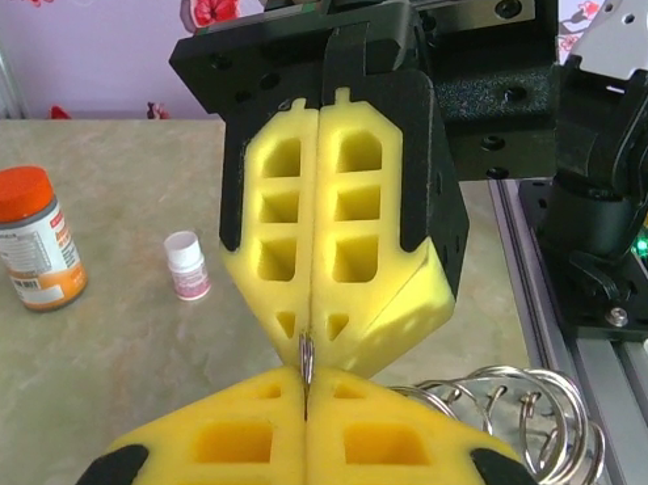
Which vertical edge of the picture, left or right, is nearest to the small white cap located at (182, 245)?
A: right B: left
B: left

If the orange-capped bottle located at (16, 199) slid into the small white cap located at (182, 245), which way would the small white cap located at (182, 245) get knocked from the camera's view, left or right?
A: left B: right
B: right

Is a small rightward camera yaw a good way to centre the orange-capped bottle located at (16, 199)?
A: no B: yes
A: no

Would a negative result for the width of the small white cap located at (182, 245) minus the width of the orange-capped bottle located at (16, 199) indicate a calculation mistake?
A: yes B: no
B: no

